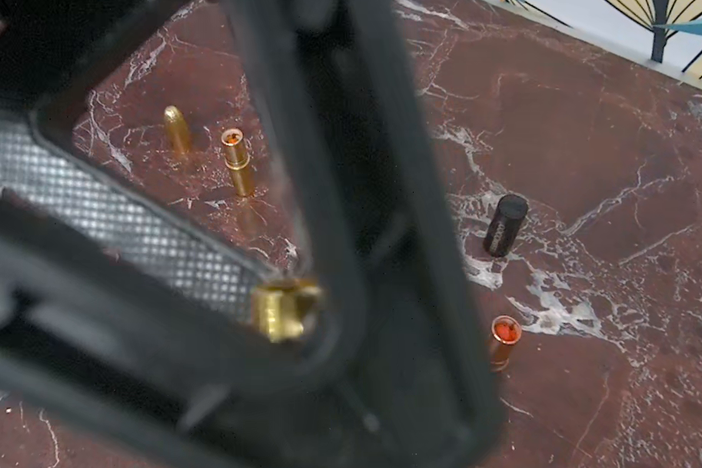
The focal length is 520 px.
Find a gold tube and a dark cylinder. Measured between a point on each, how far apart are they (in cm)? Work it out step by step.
Gold tube: pixel (234, 143), depth ≈ 39.5 cm
Dark cylinder: pixel (510, 210), depth ≈ 35.7 cm
Difference across the image ≈ 20.2 cm
Depth difference = 39.5 − 35.7 = 3.8 cm
Straight-line distance = √(difference across the image² + depth difference²) = √(20.2² + 3.8²) = 20.6 cm
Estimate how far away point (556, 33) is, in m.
0.509
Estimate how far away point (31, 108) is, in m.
0.084
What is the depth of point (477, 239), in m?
0.399
